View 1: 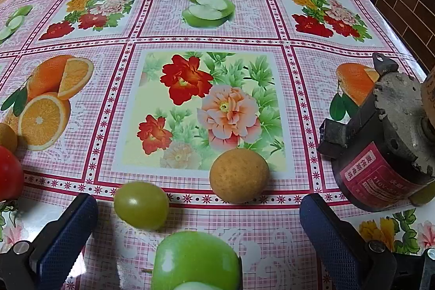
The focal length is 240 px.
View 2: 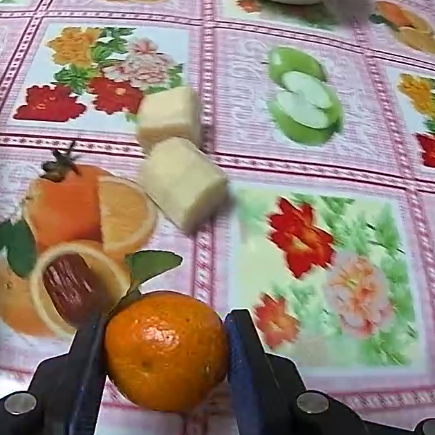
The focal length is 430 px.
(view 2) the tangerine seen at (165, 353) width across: 0.032 meters
